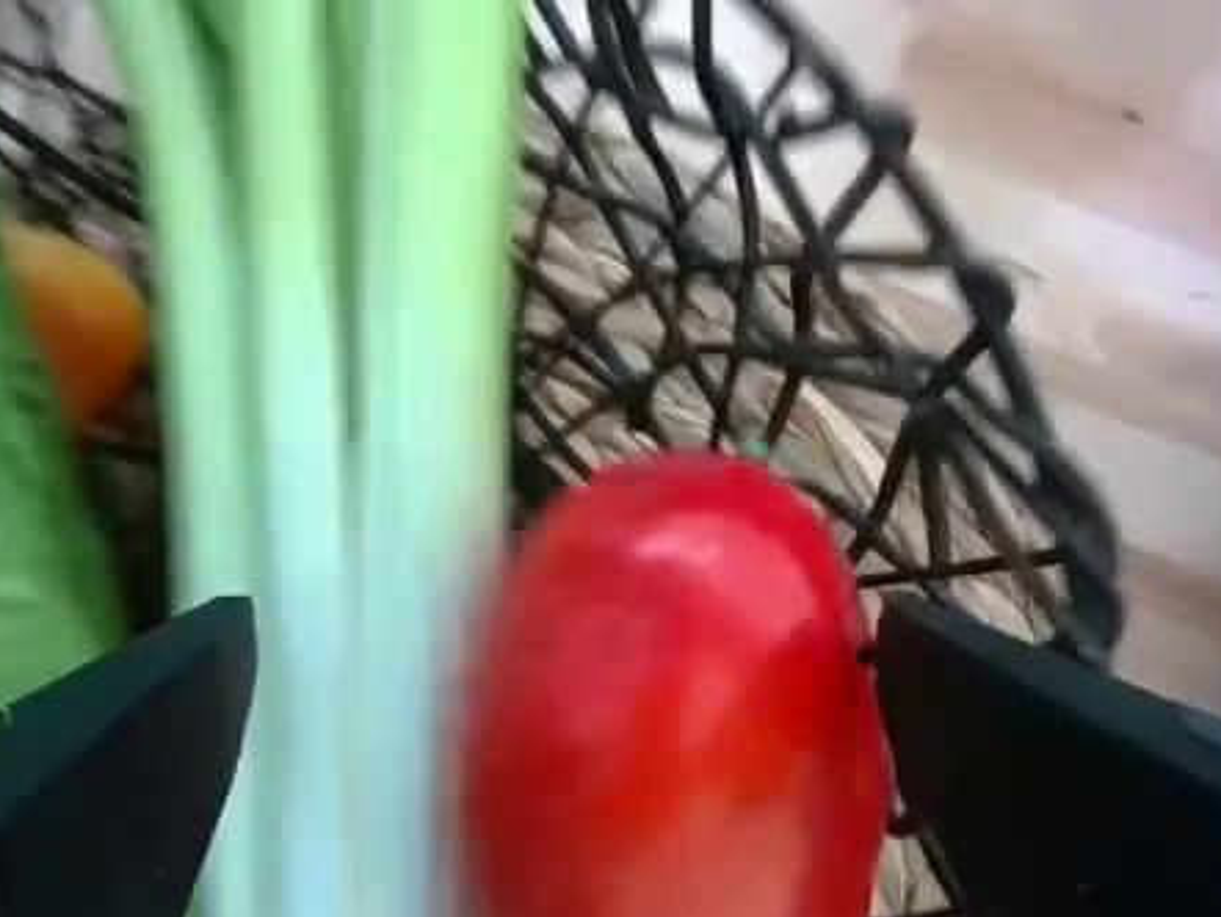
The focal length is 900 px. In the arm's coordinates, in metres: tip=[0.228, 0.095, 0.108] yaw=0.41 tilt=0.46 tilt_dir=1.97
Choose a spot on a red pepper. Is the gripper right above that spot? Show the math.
Red pepper: at (683, 722)
Where the gripper would land: (586, 653)
Gap right in the picture ≈ 0.011 m
Gap up in the picture ≈ -0.008 m
Picture right, in the arm's axes = (cos(yaw), sin(yaw)) = (cos(0.41), sin(0.41)) = (0.917, 0.399)
Picture up, in the arm's axes = (-sin(yaw), cos(yaw)) = (-0.399, 0.917)
Move = gap right · picture right + gap up · picture up = 0.011 · (0.917, 0.399) + (-0.008) · (-0.399, 0.917) = (0.013, -0.003) m
New position = tip + move = (0.228, 0.095) + (0.013, -0.003) = (0.241, 0.092) m
Distance to move = √(0.013² + (-0.003)²) = 0.013 m
Lined up (within 0.02 m)? 0.013 < 0.02, so yes
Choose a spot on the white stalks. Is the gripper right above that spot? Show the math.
White stalks: at (321, 415)
Where the gripper would land: (586, 653)
Gap right in the picture ≈ -0.036 m
Gap up in the picture ≈ 0.031 m
Picture right, in the arm's axes = (cos(yaw), sin(yaw)) = (cos(0.41), sin(0.41)) = (0.917, 0.399)
Picture up, in the arm's axes = (-sin(yaw), cos(yaw)) = (-0.399, 0.917)
Move = gap right · picture right + gap up · picture up = -0.036 · (0.917, 0.399) + 0.031 · (-0.399, 0.917) = (-0.045, 0.014) m
New position = tip + move = (0.228, 0.095) + (-0.045, 0.014) = (0.183, 0.109) m
Distance to move = √((-0.045)² + 0.014²) = 0.047 m
Lined up (within 0.02 m)? 0.047 ≥ 0.02, so no
